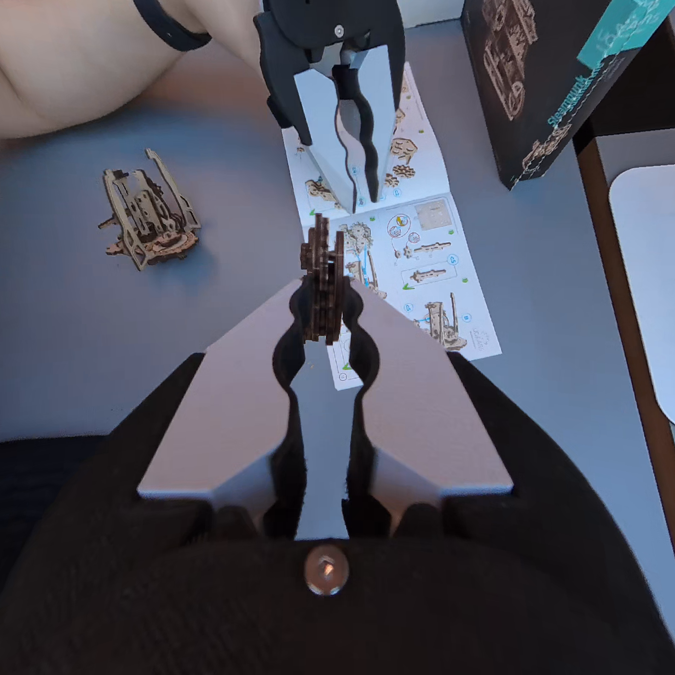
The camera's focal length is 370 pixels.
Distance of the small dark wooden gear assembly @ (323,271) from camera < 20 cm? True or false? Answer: True
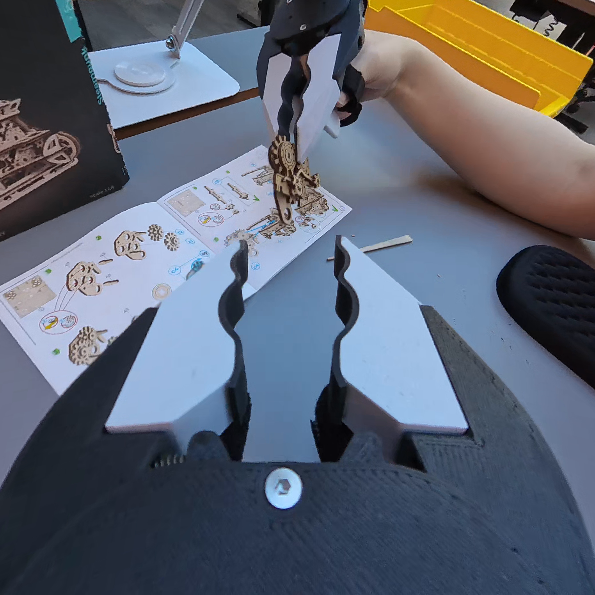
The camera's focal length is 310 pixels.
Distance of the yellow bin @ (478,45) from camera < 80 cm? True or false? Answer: True
